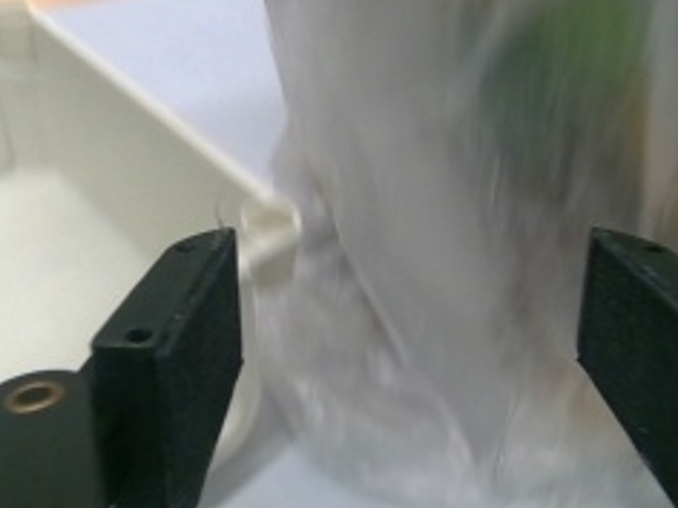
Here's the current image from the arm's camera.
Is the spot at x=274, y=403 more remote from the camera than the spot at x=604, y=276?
Yes

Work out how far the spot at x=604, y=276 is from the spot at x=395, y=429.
That's roughly 15.4 cm.

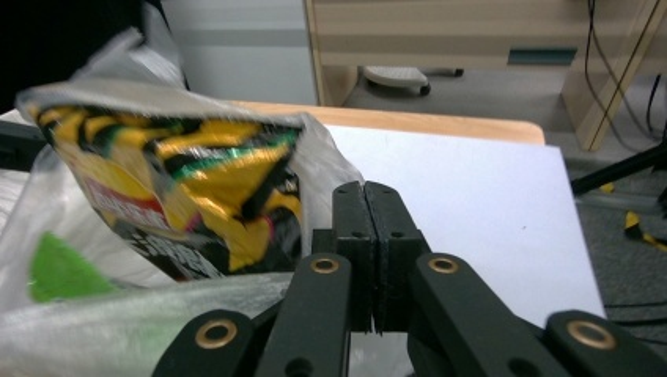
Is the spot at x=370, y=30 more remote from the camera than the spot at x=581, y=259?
Yes

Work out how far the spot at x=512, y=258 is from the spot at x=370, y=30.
That's roughly 132.3 cm.

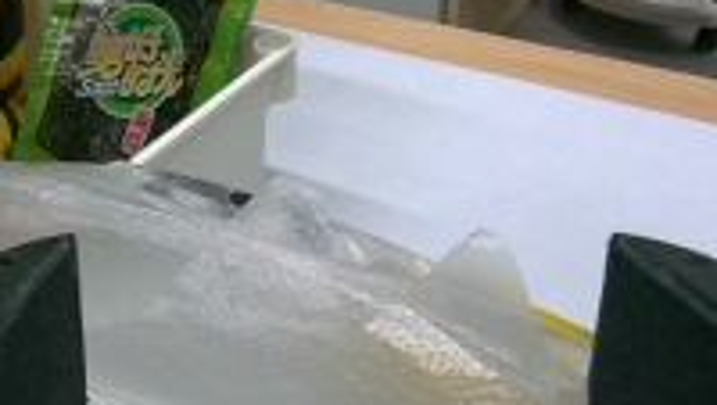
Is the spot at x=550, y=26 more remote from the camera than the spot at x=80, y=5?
Yes

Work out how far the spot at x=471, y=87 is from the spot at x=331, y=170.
That's roughly 11.9 cm.

